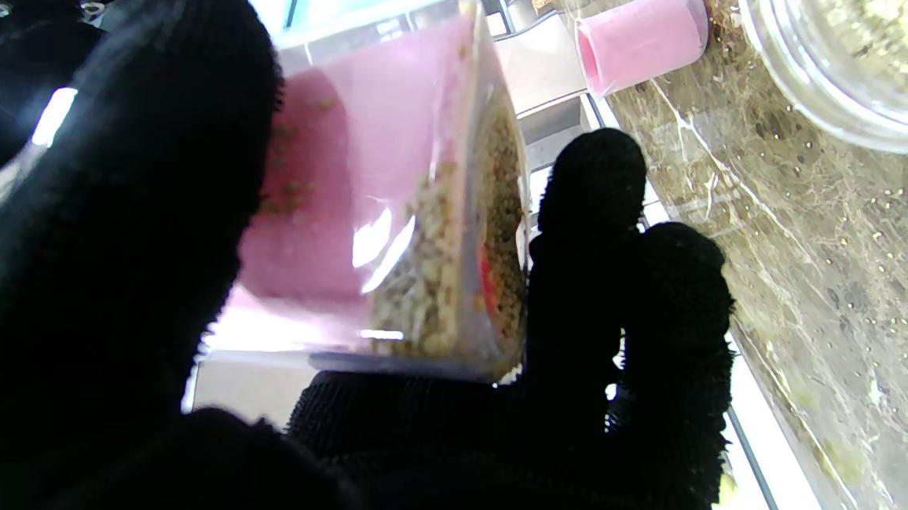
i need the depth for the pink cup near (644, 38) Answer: 12.0in
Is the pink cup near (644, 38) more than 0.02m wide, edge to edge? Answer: Yep
